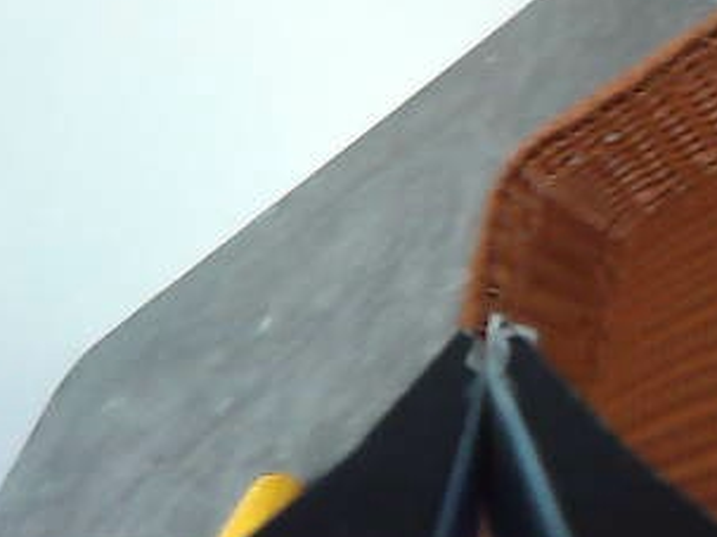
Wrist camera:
Operator: I need to know which of the spot at pixel (649,311) and the spot at pixel (455,164) is farther from the camera. Reply in plain English.
Robot: The spot at pixel (455,164) is farther.
Operator: What's the distance between the spot at pixel (649,311) and the spot at pixel (592,516)? Reply in plain English.
Robot: Looks like 14.6 inches.
Operator: Which one's nearer, the spot at pixel (110,301) or the spot at pixel (592,516)? Reply in plain English.
Robot: Should be the spot at pixel (592,516).
Operator: Tell me the distance from the viewpoint to the spot at pixel (278,384). Reply in plain English.
Robot: The camera is 29.3 inches from the spot at pixel (278,384).
Operator: Determine whether the spot at pixel (199,256) is positioned at a distance of less than 60 inches from the camera. Return a boolean.
Robot: true
Operator: camera to the spot at pixel (62,516) distance pls
Reply in plain English.
Robot: Around 36.5 inches.
